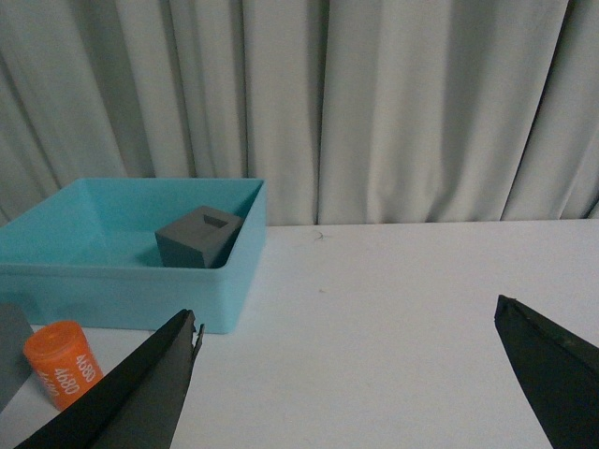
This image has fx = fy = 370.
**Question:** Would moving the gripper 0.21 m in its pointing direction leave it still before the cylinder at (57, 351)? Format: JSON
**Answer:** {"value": false}

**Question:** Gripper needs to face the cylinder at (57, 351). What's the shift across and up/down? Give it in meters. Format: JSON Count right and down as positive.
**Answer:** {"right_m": -0.220, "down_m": 0.184}

